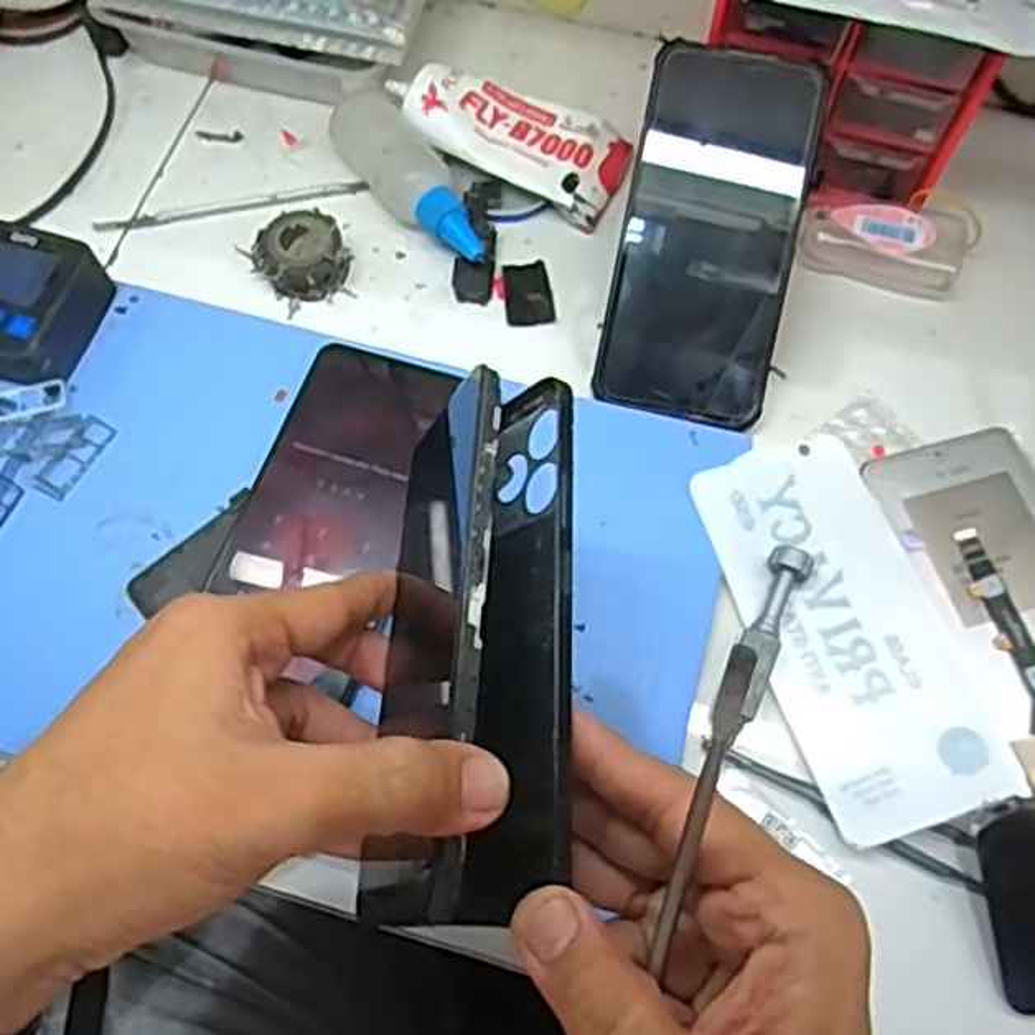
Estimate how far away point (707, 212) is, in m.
0.438
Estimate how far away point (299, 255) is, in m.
0.465
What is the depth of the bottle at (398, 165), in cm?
48.9
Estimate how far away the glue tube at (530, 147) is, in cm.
50.3
